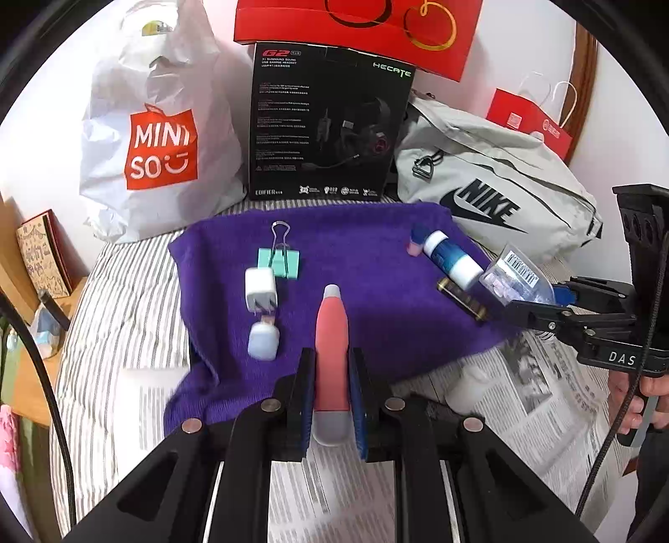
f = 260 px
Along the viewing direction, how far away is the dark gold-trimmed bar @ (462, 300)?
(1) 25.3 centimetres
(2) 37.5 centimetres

(1)

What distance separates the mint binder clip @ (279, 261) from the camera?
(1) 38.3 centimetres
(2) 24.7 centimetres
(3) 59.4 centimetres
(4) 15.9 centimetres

(2)

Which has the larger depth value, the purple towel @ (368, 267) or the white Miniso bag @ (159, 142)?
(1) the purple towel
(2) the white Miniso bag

(1)

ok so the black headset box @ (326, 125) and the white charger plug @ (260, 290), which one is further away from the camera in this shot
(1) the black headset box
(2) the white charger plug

(1)

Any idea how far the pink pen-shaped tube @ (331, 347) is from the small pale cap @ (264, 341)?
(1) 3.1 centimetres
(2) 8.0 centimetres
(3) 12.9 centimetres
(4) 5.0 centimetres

(2)

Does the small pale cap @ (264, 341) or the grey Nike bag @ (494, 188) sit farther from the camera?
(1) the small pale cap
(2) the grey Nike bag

(2)

